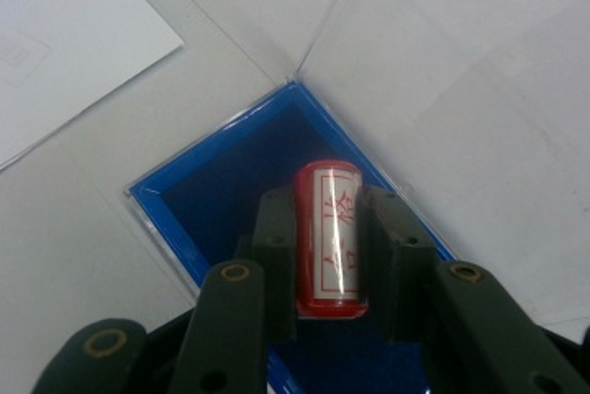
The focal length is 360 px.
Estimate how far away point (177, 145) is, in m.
0.157
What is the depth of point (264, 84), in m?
0.169
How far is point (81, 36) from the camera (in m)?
0.164
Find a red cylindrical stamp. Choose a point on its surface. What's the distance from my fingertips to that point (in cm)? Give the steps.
Where the fingertips would meet: at (324, 217), depth ~ 11.2 cm
Red cylindrical stamp: at (328, 179), depth ~ 9.3 cm
Forward = object depth - fingertip depth = 9.3 - 11.2 = -1.9 cm
Right of the fingertips ~ 0.0 cm
Down from the fingertips ~ -1.1 cm
Distance = sqrt(forward**2 + right**2 + down**2) = sqrt((-1.9)**2 + 0.0**2 + (-1.1)**2) = 2.2 cm
